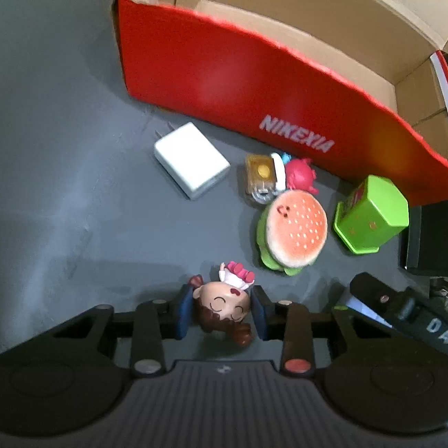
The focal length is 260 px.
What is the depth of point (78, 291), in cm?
15.6
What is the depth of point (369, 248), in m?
0.203
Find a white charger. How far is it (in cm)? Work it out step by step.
Pixel: (191, 158)
Edges: (170, 176), (210, 142)
Apparent size = sqrt((210 - 170)^2 + (176 - 142)^2) = 52 px
Physical size: about 3.8 cm
Distance from the camera = focal length * physical size / apparent size = 260 * 3.8 / 52 = 19.0 cm
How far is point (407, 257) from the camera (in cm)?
22.8
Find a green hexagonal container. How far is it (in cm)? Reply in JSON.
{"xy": [374, 213], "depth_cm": 17.4}
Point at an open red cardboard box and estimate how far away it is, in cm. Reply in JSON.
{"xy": [226, 79], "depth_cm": 13.0}
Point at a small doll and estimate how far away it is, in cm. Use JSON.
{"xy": [226, 299], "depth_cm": 13.4}
